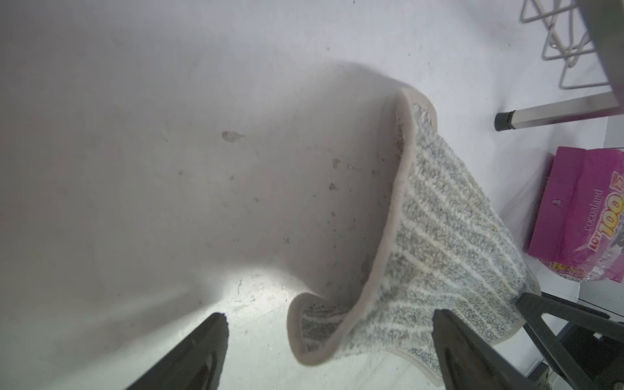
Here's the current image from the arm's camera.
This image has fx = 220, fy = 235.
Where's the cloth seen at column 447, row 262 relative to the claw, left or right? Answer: For the cloth, it's right.
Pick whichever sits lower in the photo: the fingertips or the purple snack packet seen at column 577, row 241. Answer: In the photo, the fingertips appear lower than the purple snack packet seen at column 577, row 241.
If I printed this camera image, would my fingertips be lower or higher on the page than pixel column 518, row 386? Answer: The fingertips are higher in the camera image.
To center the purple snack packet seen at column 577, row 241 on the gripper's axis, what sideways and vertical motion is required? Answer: The gripper should go 27.8 centimetres right and 6.0 centimetres down.
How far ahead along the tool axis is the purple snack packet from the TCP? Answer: Around 12.6 centimetres forward.
